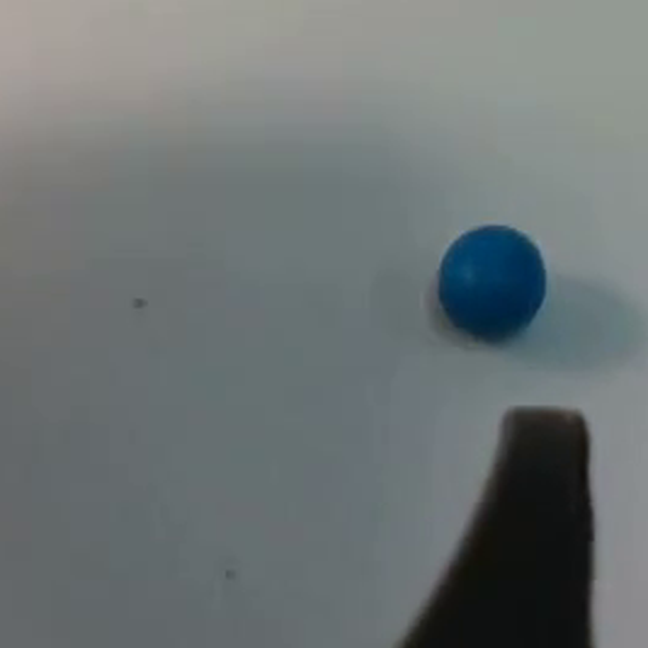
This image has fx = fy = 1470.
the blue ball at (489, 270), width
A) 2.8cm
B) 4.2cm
B
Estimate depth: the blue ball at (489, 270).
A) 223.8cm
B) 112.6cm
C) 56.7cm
C
